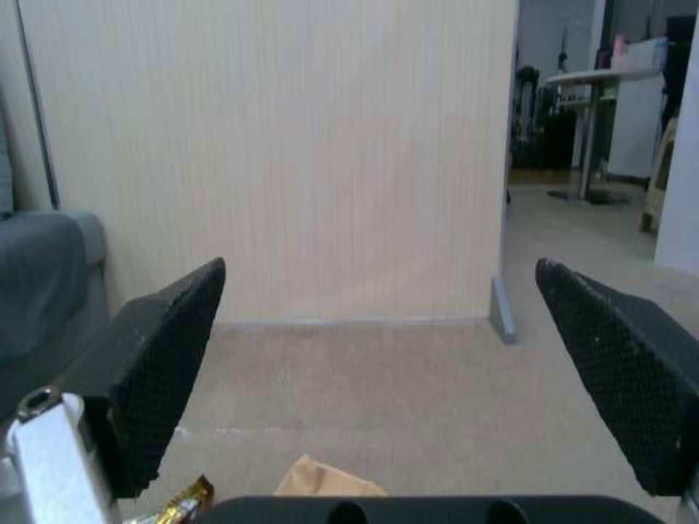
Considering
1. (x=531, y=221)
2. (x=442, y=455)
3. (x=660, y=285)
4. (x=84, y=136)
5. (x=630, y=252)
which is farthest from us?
(x=531, y=221)

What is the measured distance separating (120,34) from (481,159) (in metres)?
1.03

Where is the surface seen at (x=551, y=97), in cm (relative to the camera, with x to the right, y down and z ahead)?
(282.7, -171.3, 491.8)

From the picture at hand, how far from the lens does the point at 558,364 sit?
0.89 metres

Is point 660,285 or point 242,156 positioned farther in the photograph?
point 660,285

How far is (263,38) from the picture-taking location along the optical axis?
0.95 m

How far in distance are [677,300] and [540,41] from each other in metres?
5.02

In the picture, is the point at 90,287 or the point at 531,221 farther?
the point at 531,221

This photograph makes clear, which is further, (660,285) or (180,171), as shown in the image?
(660,285)

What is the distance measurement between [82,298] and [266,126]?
0.63 metres

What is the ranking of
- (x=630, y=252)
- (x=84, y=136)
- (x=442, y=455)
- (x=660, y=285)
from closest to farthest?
(x=442, y=455) < (x=84, y=136) < (x=660, y=285) < (x=630, y=252)

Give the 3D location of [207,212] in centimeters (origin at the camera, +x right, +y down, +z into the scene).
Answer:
(-42.8, -10.9, 106.9)

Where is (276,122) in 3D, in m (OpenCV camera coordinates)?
(-0.207, -0.294, 1.004)

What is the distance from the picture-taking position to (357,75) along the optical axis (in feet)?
3.18

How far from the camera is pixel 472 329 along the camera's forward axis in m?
1.07

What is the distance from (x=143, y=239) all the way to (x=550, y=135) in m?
5.35

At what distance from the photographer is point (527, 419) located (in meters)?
0.73

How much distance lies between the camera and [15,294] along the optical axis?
76.3 cm

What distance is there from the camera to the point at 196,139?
101.7 centimetres

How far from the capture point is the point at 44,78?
97.9 cm

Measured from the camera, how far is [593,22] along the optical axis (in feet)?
16.18

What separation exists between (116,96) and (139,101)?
0.06 meters

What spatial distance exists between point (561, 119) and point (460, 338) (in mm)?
4940
